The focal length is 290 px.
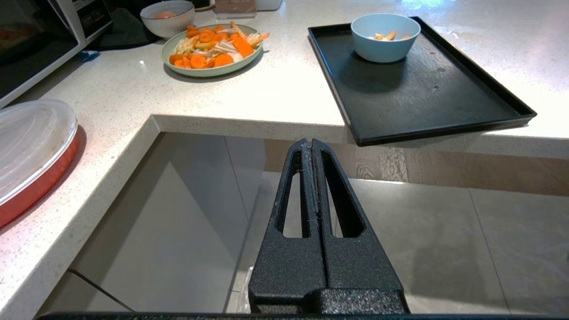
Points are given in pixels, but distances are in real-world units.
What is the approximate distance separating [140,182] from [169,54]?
25.7 cm

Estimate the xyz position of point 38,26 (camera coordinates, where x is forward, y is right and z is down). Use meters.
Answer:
(0.487, -0.419, -0.234)

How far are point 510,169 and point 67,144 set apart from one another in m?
1.682

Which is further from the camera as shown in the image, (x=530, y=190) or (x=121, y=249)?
(x=530, y=190)

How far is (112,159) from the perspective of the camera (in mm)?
389

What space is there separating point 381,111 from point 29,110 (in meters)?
0.497

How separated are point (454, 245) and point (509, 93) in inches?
35.05

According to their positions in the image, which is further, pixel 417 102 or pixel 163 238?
pixel 163 238

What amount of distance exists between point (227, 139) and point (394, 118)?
53.7cm

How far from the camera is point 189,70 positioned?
0.494 m

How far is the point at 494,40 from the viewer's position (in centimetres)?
57.9

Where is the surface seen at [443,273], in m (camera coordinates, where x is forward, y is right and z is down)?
(1.054, 0.583, 0.402)

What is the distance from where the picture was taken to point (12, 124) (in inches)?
14.78

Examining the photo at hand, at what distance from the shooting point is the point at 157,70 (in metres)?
0.551

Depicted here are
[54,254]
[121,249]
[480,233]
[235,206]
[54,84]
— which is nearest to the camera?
[54,254]

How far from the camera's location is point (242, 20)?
2.316 ft

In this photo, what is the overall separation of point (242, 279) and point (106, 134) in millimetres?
803

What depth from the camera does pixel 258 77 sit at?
516 millimetres

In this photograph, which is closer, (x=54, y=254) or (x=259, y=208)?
(x=54, y=254)

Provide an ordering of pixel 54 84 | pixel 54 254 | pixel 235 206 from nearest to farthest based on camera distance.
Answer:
pixel 54 254 < pixel 54 84 < pixel 235 206

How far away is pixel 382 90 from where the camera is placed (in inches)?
18.23

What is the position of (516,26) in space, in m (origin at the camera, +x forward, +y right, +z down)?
(0.614, 0.496, -0.296)

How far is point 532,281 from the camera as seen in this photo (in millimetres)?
1018
